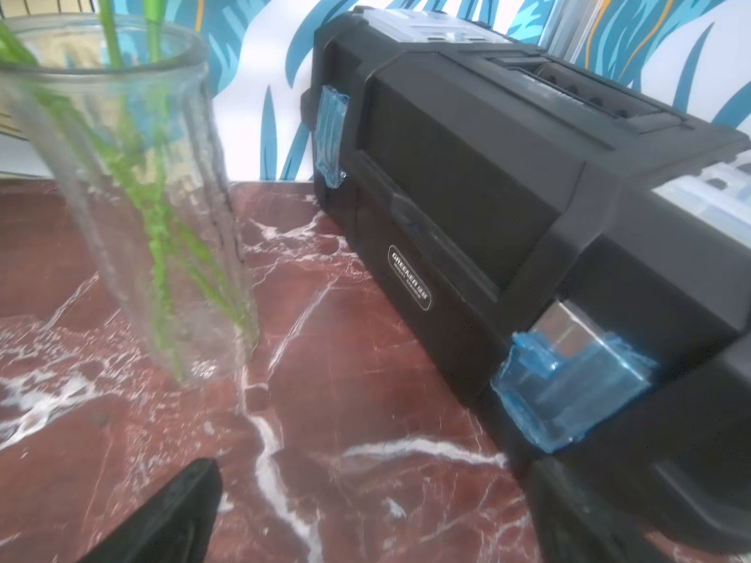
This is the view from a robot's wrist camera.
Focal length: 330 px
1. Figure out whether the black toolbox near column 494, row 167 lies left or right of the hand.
right
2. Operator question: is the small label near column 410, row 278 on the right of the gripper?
yep
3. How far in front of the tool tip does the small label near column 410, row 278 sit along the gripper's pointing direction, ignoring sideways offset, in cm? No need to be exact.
18
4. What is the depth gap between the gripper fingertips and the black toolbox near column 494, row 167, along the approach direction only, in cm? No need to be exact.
12
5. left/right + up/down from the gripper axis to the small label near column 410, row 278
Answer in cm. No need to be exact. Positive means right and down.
(3, 3)
